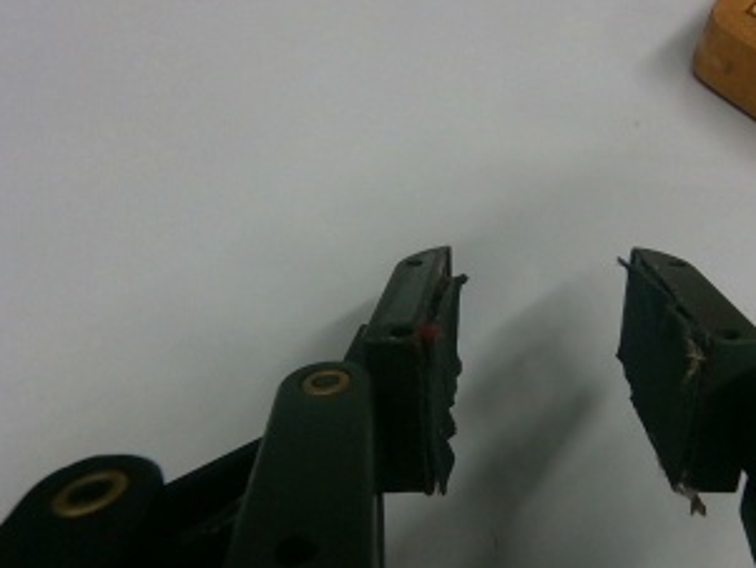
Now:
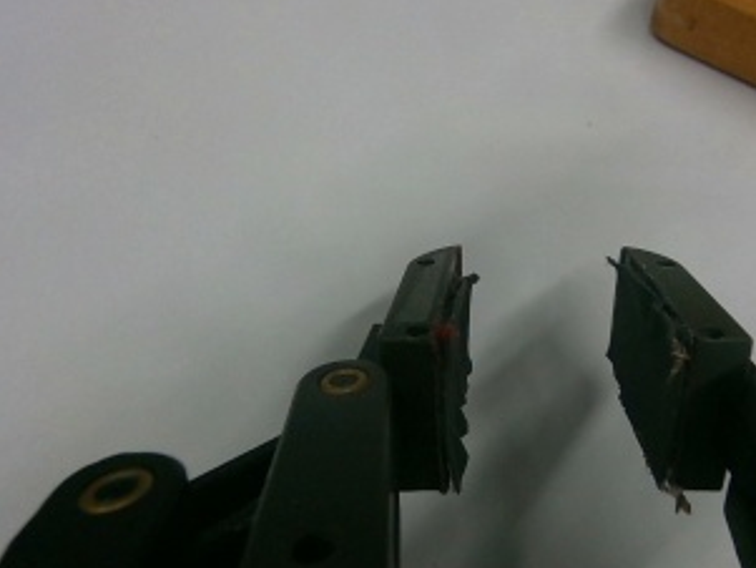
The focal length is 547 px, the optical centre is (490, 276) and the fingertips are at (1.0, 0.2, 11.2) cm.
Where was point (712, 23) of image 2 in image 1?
[747, 71]
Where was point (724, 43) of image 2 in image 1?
out of view
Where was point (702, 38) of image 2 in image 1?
[737, 84]
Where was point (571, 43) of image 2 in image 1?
[613, 74]
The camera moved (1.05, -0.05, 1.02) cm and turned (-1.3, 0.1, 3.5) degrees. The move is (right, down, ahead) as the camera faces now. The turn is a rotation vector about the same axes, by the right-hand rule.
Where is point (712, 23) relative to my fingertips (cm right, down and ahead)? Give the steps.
Same point in image 1: (747, 71)
Lens distortion: small
With the camera's turn undone = (747, 71) rotated by (1.3, -0.1, -3.5) degrees = (735, 41)
Disparity in x = 735 − 712 = 23 px
Pixels from centre = 735 − 490 = 245 px
Depth = (focal length × move right − pixels from centre × move ahead) / disparity = (547 × 1.05 − 245 × 1.02) / 23 = (574.35 − 249.9) / 23 = 324.45 / 23 = 14.1 cm
Right of the camera = (x − centre x) × depth / focal length = (712 − 490) × 14.1 / 547 = 5.7 cm
Down from the camera = (y − centre y) × depth / focal length = (23 − 276) × 14.1 / 547 = -6.5 cm
Offset = (right, down, depth) − fingertips = (5.7, -6.5, 14.1) − (1.0, 0.2, 11.2) = (4.7, -6.7, 2.9) cm
Between the fingers? no
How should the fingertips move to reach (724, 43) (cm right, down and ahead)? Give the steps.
Same point in image 1: out of view, so can't triangulate
Depth ≈ 14.3 cm
Right of the camera = (x − centre x) × depth / focal length = (724 − 490) × 14.3 / 547 = 6.1 cm
Down from the camera = (y − centre y) × depth / focal length = (43 − 276) × 14.3 / 547 = -6.1 cm
Offset = (right, down, depth) − fingertips = (6.1, -6.1, 14.3) − (1.0, 0.2, 11.2) = (5.1, -6.3, 3.1) cm
Between the fingers? no
